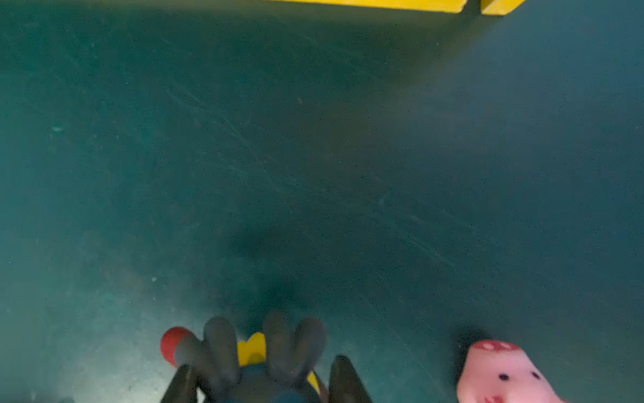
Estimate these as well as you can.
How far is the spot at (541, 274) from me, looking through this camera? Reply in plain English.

It's 18.2 centimetres away.

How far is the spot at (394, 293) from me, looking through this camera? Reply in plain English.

It's 17.0 centimetres away.

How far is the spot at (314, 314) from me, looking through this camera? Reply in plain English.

It's 16.3 centimetres away.

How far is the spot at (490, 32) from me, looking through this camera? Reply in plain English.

It's 18.6 centimetres away.

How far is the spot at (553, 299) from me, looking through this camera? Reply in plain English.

It's 18.2 centimetres away.

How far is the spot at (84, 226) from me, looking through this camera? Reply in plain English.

It's 14.7 centimetres away.

